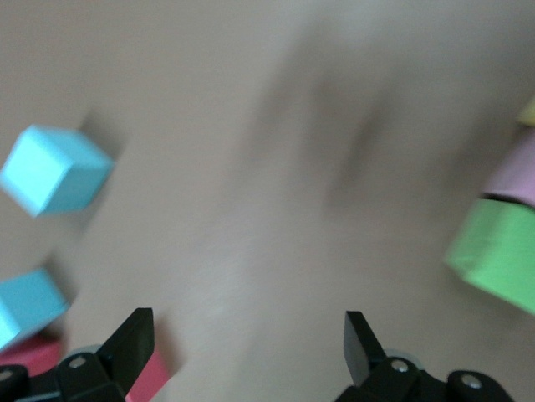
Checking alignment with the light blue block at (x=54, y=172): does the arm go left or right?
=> left
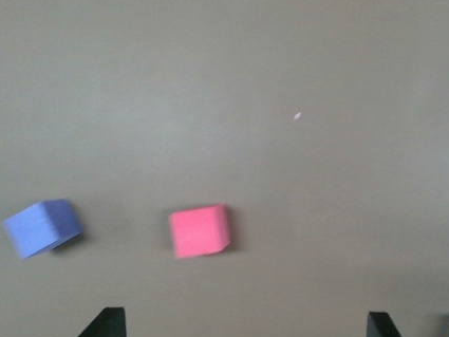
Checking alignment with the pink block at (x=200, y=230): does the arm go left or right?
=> left
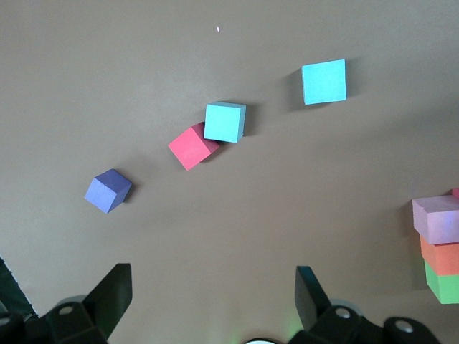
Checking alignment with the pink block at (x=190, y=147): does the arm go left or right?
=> left
